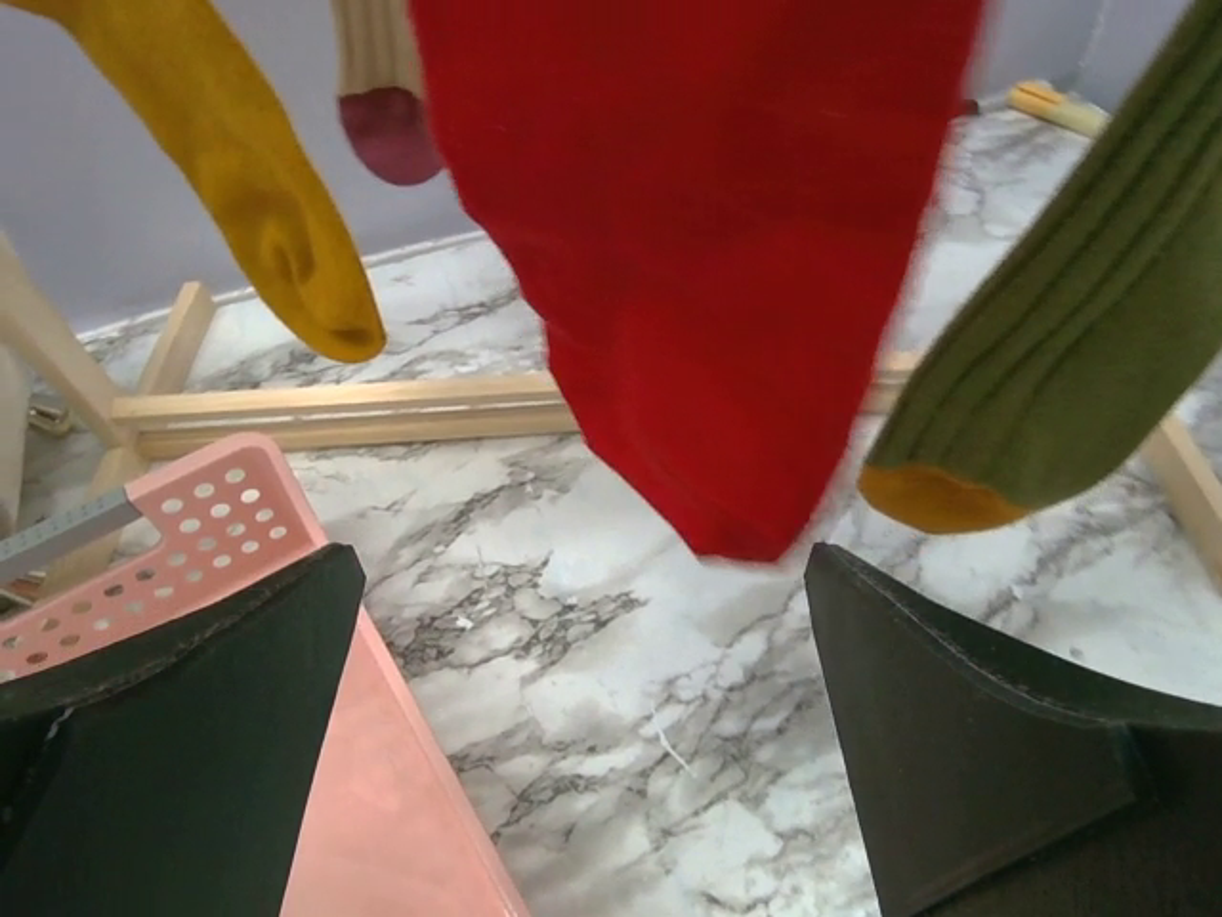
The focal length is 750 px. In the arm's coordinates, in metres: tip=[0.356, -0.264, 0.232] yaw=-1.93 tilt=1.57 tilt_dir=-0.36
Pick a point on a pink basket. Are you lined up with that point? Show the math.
Pink basket: pixel (392, 841)
Going straight down, the gripper lands at: (609, 839)
Offset right in the image: about -0.091 m
Offset up in the image: about -0.001 m
Image right, in the arm's axes = (cos(yaw), sin(yaw)) = (cos(-1.93), sin(-1.93)) = (-0.352, -0.936)
Image up, in the arm's axes = (-sin(yaw), cos(yaw)) = (0.936, -0.352)
Move = offset right * image right + offset up * image up = -0.091 * (-0.352, -0.936) + (-0.001) * (0.936, -0.352) = (0.031, 0.086) m
Target = tip + move = (0.356, -0.264) + (0.031, 0.086) = (0.387, -0.178) m
Length of the move = sqrt(0.031^2 + 0.086^2) = 0.091 m
Lined up (within 0.02 m)? 0.091 >= 0.02, so no
